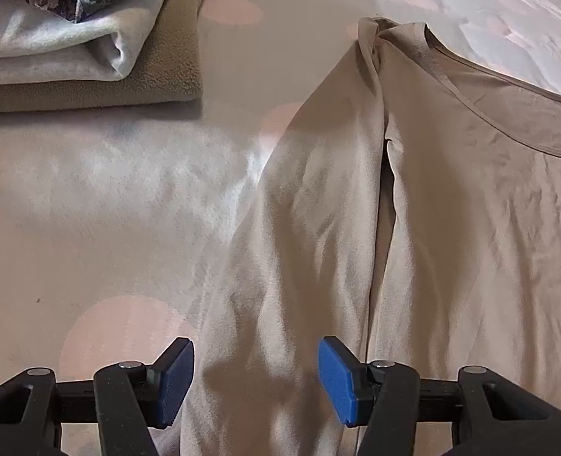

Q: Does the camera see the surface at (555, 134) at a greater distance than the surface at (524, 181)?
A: yep
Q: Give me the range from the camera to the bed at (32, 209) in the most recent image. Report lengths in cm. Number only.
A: 20.7
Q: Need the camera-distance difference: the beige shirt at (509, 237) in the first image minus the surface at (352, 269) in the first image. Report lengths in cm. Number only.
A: 3.5
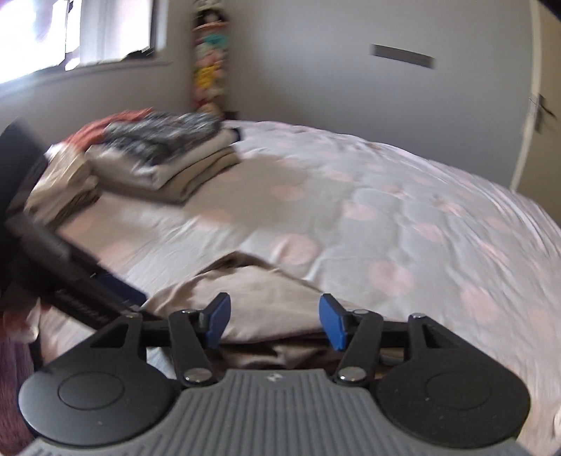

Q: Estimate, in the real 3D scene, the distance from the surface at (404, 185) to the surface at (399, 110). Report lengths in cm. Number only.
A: 123.8
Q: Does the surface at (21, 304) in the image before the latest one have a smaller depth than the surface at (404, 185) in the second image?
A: yep
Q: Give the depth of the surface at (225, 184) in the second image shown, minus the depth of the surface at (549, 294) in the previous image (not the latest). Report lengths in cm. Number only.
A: 31.9
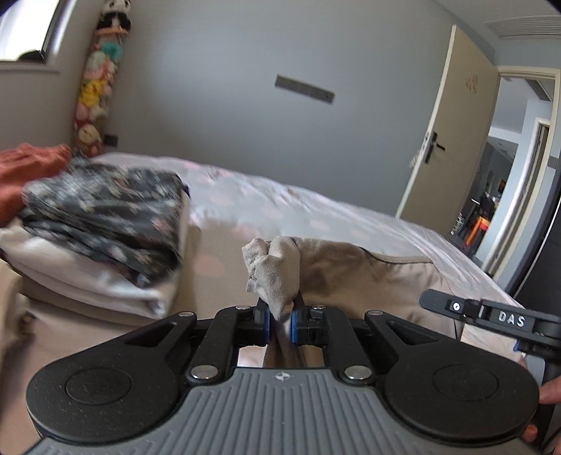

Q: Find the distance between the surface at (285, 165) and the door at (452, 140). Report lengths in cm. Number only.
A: 139.5
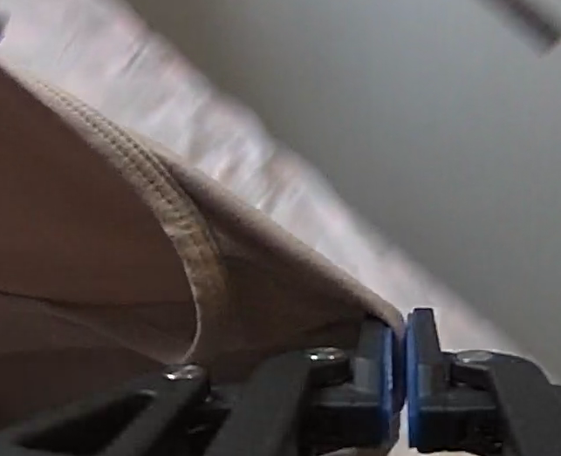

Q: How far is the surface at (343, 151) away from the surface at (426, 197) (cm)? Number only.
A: 28.9
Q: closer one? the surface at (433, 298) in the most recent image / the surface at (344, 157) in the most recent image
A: surface at (433, 298) in the most recent image
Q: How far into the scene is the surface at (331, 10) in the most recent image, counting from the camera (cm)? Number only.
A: 191.7
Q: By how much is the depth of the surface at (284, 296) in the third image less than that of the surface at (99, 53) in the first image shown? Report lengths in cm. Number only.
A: 8.9
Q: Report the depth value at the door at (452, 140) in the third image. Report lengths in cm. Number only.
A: 169.5
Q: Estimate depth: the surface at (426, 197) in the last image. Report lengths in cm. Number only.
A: 196.0
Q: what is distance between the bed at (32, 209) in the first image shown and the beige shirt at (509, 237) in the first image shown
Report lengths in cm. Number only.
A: 29.8
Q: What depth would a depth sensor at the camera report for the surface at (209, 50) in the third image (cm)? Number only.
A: 142.1
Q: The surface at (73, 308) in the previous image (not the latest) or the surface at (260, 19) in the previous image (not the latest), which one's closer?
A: surface at (73, 308) in the previous image (not the latest)
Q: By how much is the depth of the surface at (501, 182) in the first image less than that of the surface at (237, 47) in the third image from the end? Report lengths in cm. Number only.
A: 145.8
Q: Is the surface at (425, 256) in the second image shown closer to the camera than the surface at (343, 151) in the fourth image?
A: yep
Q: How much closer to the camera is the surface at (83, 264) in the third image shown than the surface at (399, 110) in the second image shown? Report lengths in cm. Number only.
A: 128.8
